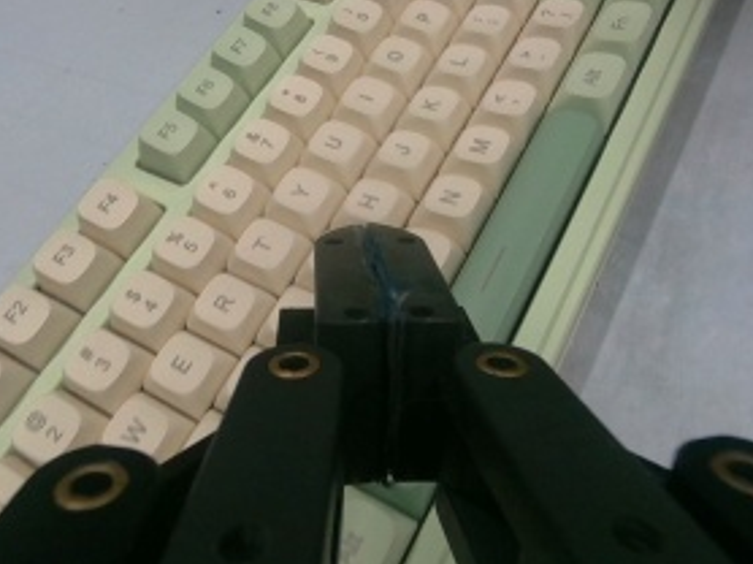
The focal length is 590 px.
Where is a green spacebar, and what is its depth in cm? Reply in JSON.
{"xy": [499, 280], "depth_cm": 14.0}
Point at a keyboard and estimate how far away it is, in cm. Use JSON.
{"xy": [442, 112], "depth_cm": 16.7}
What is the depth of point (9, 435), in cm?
14.5
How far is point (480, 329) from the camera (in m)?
0.136
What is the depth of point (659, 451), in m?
0.142
